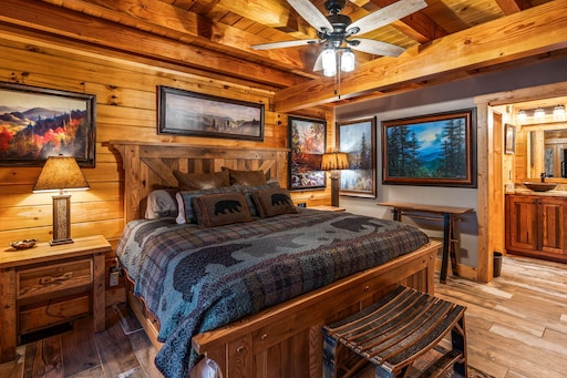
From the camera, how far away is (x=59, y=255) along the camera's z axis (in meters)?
2.24

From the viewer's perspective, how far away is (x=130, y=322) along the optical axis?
2668mm

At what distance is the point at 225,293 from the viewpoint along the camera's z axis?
4.65 feet

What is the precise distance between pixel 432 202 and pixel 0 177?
447 cm

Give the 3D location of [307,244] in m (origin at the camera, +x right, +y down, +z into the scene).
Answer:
(0.16, 0.36, 1.97)

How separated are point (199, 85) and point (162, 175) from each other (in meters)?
1.16

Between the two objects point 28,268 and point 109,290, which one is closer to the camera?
point 28,268

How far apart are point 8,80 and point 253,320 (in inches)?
108

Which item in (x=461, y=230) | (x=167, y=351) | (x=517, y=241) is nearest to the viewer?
(x=167, y=351)

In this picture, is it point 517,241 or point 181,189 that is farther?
point 517,241

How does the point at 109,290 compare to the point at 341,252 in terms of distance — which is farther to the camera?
the point at 109,290

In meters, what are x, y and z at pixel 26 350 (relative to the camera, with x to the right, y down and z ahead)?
(-1.86, 1.16, 2.27)

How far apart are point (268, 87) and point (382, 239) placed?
106 inches

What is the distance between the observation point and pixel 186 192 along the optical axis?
9.11 feet

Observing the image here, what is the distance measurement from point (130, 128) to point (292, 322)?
8.29 ft

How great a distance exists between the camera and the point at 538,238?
4.26 meters

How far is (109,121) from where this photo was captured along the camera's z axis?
2.90 meters

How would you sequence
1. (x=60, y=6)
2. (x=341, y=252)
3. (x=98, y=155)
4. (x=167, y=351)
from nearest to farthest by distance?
(x=167, y=351) → (x=341, y=252) → (x=60, y=6) → (x=98, y=155)

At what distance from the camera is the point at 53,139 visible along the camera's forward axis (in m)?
2.61

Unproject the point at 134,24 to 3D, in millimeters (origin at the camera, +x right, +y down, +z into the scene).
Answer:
(-1280, -1418, 2538)

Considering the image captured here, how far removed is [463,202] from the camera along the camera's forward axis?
362cm

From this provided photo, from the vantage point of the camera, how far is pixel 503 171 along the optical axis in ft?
14.4

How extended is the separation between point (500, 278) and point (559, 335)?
1.27 meters
